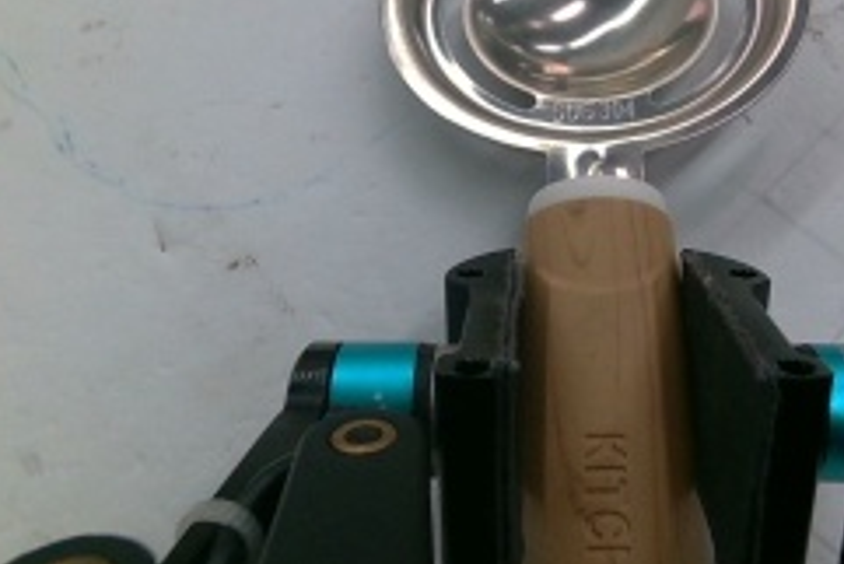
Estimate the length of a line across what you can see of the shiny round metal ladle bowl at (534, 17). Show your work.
Actual size ≈ 6.6 cm
Endpoints: (383, 17), (803, 17)
Size in pixels = 803 - 383 = 420 px
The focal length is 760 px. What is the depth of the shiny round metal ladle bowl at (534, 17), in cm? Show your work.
Distance from the camera = focal length × actual size / size in pixels = 760 × 6.6 / 420 = 11.9 cm
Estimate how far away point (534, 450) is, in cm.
8.0
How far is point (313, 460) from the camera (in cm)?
6.4
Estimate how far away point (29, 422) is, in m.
0.112
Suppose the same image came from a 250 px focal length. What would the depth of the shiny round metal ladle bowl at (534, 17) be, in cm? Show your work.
Distance from the camera = focal length × actual size / size in pixels = 250 × 6.6 / 420 = 3.9 cm
